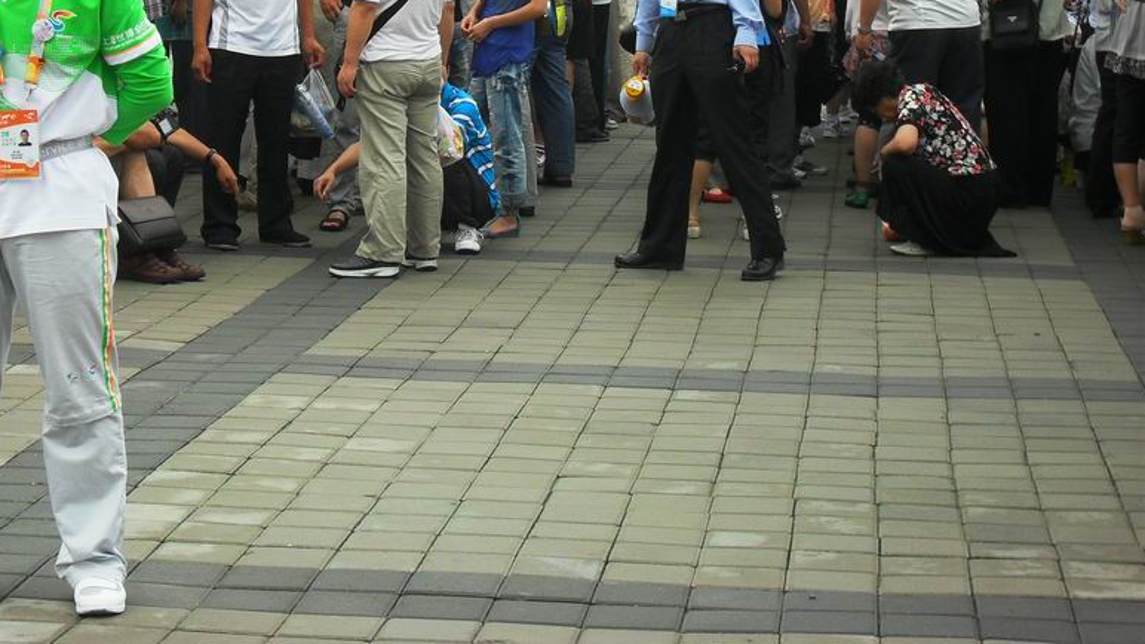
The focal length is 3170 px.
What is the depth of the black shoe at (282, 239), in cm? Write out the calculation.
Edge pixels: (259, 236), (310, 240)
Real size across the view ≈ 21.0 cm
Apparent size = √((310 − 259)² + (240 − 236)²) = 51 px
Depth = focal length × real size ÷ apparent size = 3170 × 21.0 ÷ 51 = 1305.3 cm
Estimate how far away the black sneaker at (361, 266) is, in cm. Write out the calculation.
Edge pixels: (329, 267), (402, 267)
Real size across the view ≈ 28.4 cm
Apparent size = 402 − 329 = 73 px
Depth = focal length × real size ÷ apparent size = 3170 × 28.4 ÷ 73 = 1233.3 cm
